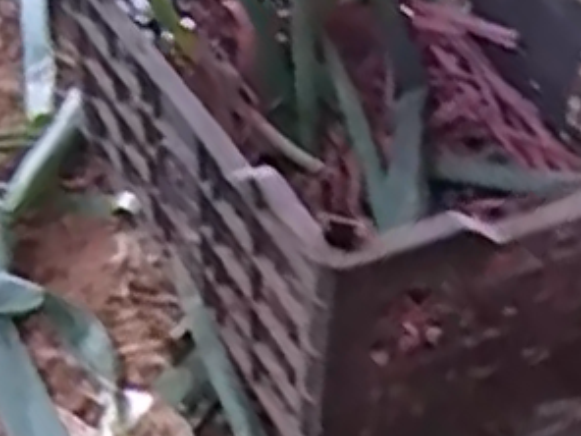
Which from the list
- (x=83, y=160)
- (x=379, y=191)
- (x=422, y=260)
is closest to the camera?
(x=422, y=260)

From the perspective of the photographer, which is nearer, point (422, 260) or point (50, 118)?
point (422, 260)

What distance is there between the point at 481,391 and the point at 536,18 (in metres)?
0.30

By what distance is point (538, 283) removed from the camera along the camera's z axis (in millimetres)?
784

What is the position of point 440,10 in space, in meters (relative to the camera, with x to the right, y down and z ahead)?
(0.129, -0.180, 1.021)

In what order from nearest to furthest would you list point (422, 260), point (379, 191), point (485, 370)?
1. point (422, 260)
2. point (485, 370)
3. point (379, 191)

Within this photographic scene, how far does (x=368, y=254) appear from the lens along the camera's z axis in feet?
2.19

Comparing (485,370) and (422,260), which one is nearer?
(422,260)

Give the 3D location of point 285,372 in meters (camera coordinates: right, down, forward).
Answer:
(-0.004, 0.107, 0.813)

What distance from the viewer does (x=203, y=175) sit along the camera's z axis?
0.82 metres

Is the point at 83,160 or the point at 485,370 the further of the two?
the point at 83,160

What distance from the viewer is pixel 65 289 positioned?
975 mm

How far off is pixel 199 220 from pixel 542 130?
0.29 metres

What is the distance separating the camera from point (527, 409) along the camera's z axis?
0.88 meters

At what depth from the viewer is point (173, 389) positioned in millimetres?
869

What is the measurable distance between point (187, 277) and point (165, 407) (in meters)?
0.12

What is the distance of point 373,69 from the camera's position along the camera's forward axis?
1.05 metres

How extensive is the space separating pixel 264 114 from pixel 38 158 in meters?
0.23

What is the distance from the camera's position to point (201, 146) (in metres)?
0.81

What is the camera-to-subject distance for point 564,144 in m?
0.95

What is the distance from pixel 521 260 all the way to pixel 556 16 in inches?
9.55

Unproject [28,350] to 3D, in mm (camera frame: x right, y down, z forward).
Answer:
(-213, 108, 926)

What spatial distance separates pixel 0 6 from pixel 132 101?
32.9 cm
